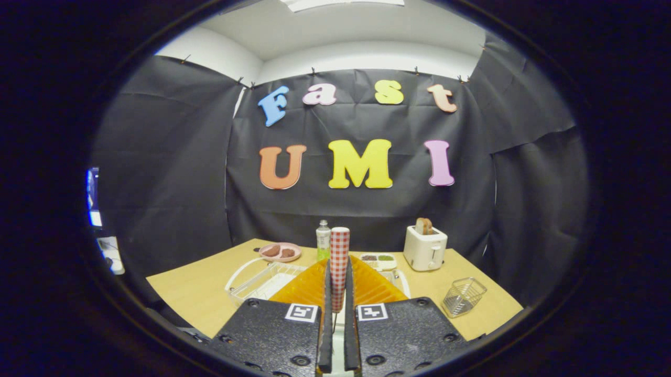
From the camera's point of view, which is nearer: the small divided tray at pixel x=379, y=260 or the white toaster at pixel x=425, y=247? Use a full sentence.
Comparing the small divided tray at pixel x=379, y=260 and the white toaster at pixel x=425, y=247, the smaller distance from the camera belongs to the white toaster.
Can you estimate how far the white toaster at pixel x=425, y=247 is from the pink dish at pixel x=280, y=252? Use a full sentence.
The straight-line distance between the pink dish at pixel x=280, y=252 and the white toaster at pixel x=425, y=247 is 25.8 inches.
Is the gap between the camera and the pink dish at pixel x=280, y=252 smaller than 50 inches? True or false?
true
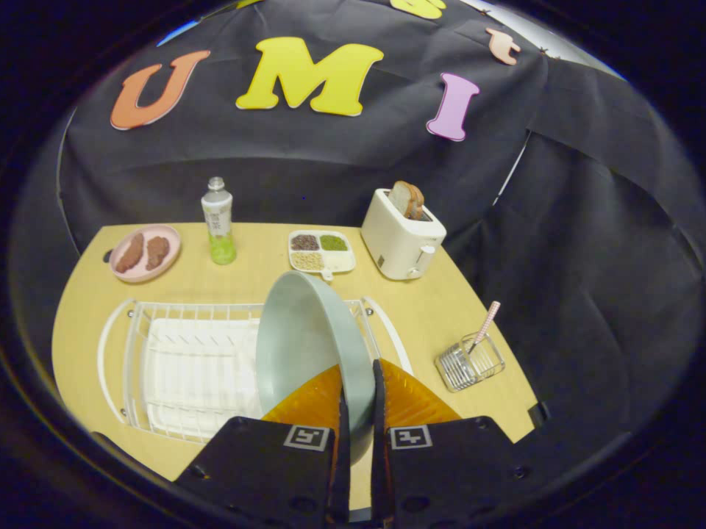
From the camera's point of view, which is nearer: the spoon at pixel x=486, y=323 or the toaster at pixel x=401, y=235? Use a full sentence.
Comparing the spoon at pixel x=486, y=323 and the toaster at pixel x=401, y=235, the smaller distance from the camera belongs to the spoon.
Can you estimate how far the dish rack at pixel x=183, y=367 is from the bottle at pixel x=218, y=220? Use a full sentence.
The straight-line distance between the bottle at pixel x=218, y=220 and the dish rack at pixel x=183, y=367 is 13.2 inches.
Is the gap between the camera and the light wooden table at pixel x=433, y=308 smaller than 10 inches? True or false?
false
